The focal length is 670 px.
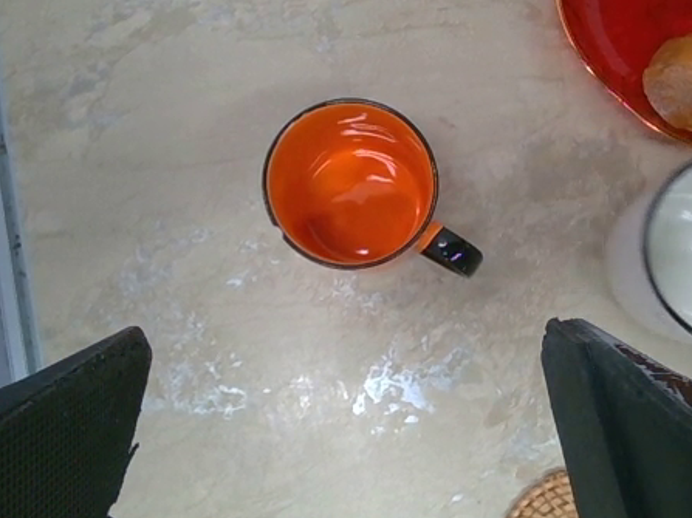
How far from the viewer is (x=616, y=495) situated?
0.105 meters

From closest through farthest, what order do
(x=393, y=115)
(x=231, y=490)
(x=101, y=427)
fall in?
(x=101, y=427) → (x=393, y=115) → (x=231, y=490)

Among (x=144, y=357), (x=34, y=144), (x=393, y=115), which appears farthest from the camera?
(x=34, y=144)

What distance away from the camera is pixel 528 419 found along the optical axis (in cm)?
39.7

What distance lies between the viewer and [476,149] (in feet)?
1.358

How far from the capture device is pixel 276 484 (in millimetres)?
411

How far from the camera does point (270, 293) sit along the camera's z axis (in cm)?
42.1

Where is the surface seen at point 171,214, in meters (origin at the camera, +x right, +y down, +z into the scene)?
(-0.111, -0.029, 0.432)

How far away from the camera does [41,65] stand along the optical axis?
45.0cm

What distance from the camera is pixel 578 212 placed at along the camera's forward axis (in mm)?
404

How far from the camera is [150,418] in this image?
0.423 metres

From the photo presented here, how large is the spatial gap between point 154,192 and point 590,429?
0.366 meters

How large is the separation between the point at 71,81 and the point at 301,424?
0.270m

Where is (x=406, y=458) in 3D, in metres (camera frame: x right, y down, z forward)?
(0.037, 0.119, 0.404)

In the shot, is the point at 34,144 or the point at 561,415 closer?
the point at 561,415

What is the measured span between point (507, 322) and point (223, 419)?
18.3 cm

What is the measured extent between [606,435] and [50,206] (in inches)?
16.21

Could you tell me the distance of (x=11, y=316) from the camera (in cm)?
46.6

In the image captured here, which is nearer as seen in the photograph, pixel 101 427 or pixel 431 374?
pixel 101 427

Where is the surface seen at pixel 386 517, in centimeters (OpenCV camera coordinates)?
(2.5, 15.3, 40.2)

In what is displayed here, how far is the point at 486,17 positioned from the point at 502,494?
297 millimetres

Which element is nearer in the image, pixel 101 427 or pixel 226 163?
pixel 101 427

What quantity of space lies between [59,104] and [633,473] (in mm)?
440
